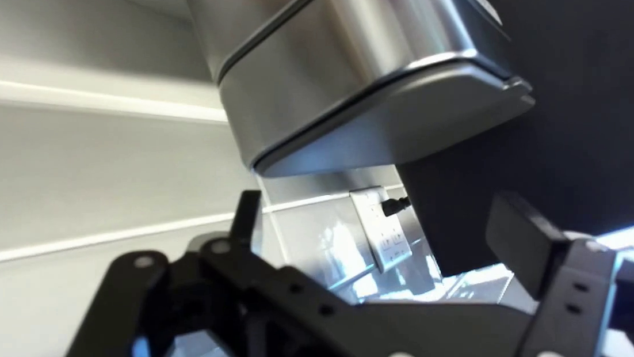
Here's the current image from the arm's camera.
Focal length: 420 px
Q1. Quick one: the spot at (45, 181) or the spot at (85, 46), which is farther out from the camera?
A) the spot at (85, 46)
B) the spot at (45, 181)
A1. A

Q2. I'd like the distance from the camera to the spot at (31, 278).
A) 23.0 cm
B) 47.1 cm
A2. A

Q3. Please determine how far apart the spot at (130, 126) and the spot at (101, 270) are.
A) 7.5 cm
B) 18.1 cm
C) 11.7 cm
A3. C

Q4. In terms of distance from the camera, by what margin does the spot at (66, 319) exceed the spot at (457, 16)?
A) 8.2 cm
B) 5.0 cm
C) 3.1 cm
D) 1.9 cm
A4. B

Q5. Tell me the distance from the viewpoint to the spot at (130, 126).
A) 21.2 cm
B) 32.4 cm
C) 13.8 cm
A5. B

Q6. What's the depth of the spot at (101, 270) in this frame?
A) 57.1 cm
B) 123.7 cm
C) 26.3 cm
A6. C

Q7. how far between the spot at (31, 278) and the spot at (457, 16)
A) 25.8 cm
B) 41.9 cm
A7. A

